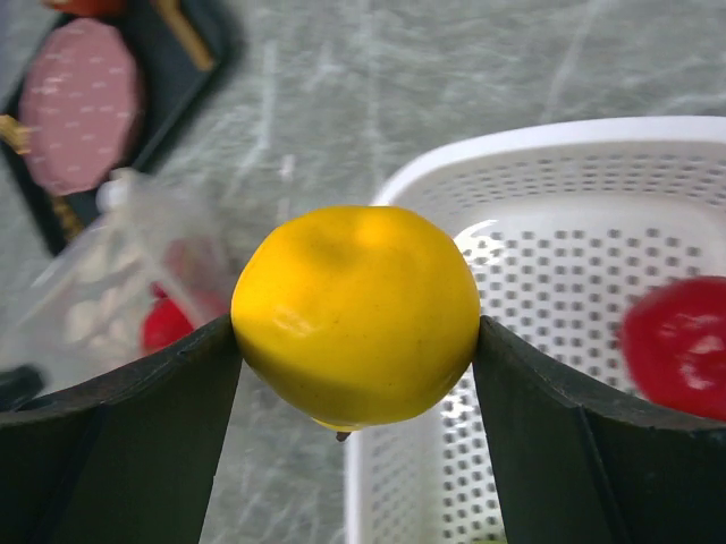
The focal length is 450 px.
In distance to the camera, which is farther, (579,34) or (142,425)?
(579,34)

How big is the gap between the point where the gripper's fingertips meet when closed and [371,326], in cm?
3.5

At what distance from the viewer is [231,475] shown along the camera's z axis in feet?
1.391

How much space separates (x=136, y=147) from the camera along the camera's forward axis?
0.483 metres

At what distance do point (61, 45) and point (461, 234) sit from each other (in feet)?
1.723

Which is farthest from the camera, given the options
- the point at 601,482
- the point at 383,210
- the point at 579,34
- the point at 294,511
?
the point at 294,511

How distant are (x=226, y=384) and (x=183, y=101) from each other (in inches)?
15.37

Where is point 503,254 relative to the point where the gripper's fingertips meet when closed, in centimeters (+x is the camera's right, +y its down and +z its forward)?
(9.9, -2.9, 16.7)

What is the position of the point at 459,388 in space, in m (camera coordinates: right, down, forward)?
(0.065, 0.087, 0.327)

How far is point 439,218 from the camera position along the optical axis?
31.2 centimetres

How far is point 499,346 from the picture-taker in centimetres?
11.4

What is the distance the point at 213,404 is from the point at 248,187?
33.0 cm

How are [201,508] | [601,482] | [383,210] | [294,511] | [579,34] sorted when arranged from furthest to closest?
[294,511] → [579,34] → [383,210] → [201,508] → [601,482]

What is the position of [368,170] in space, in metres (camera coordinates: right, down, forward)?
(-0.003, -0.081, 0.368)

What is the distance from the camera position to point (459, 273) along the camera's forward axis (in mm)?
128

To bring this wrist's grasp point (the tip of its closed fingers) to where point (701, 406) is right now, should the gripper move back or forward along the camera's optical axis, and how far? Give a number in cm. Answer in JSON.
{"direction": "forward", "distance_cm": 6.5}

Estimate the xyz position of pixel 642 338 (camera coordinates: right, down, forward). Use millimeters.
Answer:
(142, 36, 232)

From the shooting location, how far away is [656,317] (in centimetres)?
22.8

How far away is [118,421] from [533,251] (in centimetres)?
28.1

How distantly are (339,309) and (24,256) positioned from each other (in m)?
0.645

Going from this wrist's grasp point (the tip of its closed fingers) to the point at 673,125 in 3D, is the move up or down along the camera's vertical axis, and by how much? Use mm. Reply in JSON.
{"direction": "up", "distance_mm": 85}

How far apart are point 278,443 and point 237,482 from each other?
0.215 ft

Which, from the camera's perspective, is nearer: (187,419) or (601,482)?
(601,482)

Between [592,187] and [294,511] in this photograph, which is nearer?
[592,187]

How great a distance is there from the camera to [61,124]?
527 millimetres

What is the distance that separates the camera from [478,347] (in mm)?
134

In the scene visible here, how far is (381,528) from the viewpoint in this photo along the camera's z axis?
11.09 inches
